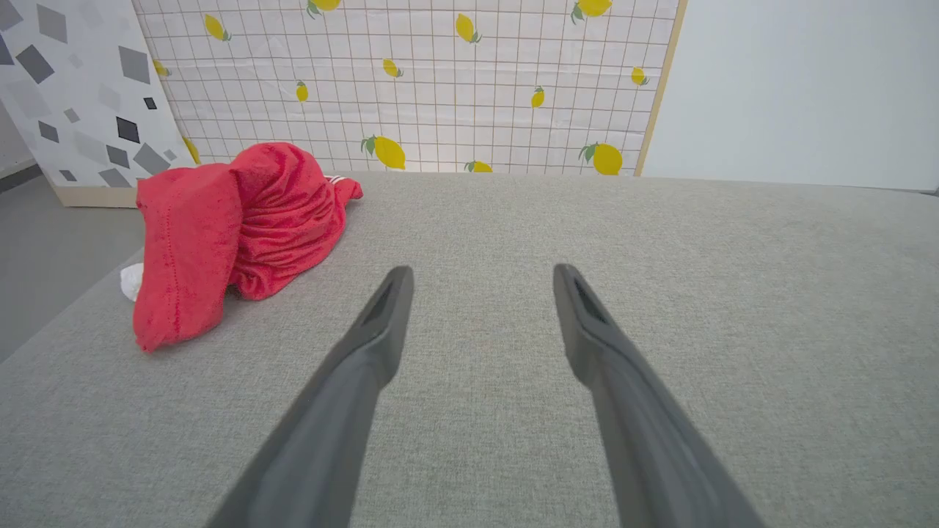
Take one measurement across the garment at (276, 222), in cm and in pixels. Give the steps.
True size ≈ 19.0 cm
Edge pixels: (143, 265), (361, 196)
Size in pixels = √((361 - 143)² + (265 - 196)²) = 229 px
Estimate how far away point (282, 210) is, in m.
0.266
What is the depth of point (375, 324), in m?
0.084
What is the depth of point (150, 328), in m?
0.213
